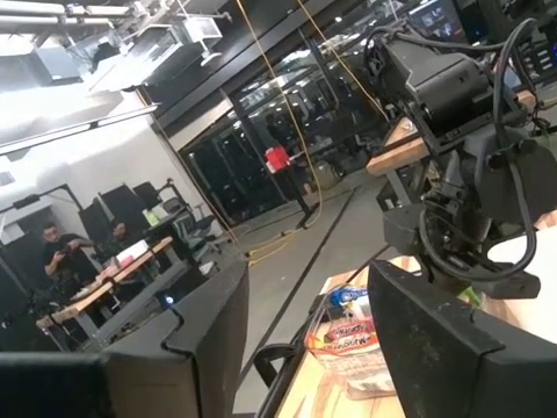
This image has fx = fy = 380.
200 centimetres: is point (109, 139) farther than that from the camera? Return a boolean. Answer: true
60 centimetres: is point (500, 279) farther than that from the camera? Return a boolean. Answer: false
300 centimetres: is point (384, 193) farther than that from the camera? Return a boolean. Answer: false
6 centimetres: is point (395, 268) farther than that from the camera? Return a boolean. Answer: true
200 centimetres: is point (359, 167) farther than that from the camera? Return a boolean. Answer: true
